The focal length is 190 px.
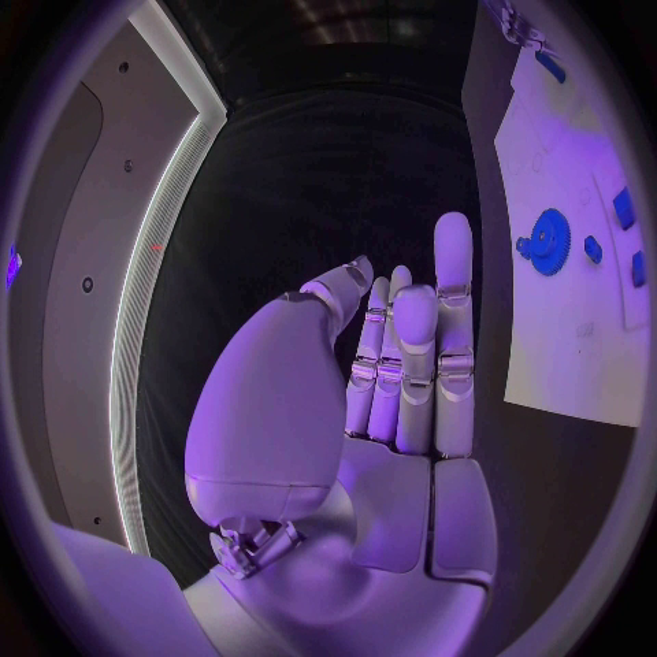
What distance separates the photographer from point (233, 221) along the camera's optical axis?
77.6cm

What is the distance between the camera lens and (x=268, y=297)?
25.69 inches

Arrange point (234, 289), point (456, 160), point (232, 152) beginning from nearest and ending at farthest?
1. point (456, 160)
2. point (234, 289)
3. point (232, 152)

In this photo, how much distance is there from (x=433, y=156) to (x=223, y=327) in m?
0.992

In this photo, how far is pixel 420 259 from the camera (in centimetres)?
50.0

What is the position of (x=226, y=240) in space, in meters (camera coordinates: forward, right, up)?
(0.775, -0.505, 0.343)

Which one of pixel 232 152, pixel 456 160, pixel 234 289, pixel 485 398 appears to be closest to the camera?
pixel 485 398

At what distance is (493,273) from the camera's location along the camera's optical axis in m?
0.277

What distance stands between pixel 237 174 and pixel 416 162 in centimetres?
91.5

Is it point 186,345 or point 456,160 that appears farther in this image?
point 186,345

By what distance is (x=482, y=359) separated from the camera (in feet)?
0.870

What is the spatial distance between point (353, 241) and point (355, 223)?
0.178 ft

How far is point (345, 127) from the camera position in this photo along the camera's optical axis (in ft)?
2.107

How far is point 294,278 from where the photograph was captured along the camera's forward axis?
0.624m

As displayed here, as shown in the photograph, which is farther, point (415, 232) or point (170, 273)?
point (170, 273)

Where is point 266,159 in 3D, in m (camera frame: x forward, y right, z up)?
(0.768, -0.333, 0.696)

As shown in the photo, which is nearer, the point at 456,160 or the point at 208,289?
the point at 456,160

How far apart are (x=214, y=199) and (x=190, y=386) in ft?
2.813

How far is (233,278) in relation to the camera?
2.382 ft

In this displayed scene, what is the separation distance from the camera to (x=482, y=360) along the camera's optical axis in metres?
0.264

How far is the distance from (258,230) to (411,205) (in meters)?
0.601

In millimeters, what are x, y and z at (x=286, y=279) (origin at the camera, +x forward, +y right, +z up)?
(635, -156, 138)

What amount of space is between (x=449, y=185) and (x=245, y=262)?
81.2 centimetres
